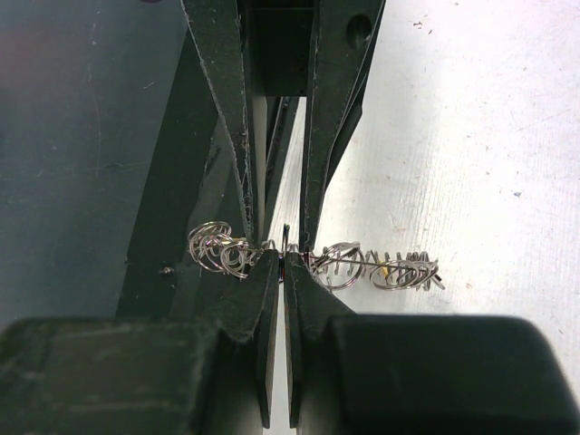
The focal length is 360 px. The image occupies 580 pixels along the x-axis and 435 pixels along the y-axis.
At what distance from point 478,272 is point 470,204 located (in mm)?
62

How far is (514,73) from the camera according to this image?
337 mm

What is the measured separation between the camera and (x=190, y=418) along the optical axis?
0.03 metres

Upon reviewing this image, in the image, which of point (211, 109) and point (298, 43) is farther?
point (211, 109)

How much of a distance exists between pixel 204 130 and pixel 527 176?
1.081 feet

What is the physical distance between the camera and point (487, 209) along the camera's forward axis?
323 millimetres

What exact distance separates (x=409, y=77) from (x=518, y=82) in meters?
0.10

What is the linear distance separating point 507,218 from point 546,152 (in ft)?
0.23

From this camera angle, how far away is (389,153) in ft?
1.16

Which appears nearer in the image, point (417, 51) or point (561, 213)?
point (561, 213)

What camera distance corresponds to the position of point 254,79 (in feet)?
0.42

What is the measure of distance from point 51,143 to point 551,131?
1.849ft

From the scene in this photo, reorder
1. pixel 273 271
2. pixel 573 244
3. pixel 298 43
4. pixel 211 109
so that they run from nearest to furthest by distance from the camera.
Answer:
pixel 273 271 < pixel 298 43 < pixel 573 244 < pixel 211 109

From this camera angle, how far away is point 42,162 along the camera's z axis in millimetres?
455

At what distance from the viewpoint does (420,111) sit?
35.3cm

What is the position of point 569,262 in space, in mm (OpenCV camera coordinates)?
(240, 39, 301)

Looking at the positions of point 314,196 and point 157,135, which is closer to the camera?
point 314,196

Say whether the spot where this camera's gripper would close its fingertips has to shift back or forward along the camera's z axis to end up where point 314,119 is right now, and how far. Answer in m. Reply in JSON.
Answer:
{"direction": "back", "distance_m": 0.028}

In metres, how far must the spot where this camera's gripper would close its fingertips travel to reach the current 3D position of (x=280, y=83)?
0.08

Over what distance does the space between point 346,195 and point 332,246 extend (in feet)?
0.19

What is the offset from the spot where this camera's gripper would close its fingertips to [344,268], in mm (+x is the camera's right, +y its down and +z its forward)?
(57, 32, 194)

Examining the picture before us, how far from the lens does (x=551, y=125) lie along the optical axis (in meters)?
0.32

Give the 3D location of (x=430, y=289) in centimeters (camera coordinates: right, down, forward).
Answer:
(13.0, 6.6, 32.3)

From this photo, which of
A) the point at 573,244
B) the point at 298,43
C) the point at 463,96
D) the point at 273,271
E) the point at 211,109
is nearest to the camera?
the point at 273,271

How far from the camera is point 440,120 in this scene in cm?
34.7

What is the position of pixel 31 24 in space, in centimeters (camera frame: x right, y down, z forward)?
(-36.6, -27.2, 50.3)

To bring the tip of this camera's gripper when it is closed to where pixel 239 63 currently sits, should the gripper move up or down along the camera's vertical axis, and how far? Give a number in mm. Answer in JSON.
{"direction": "up", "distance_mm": 69}
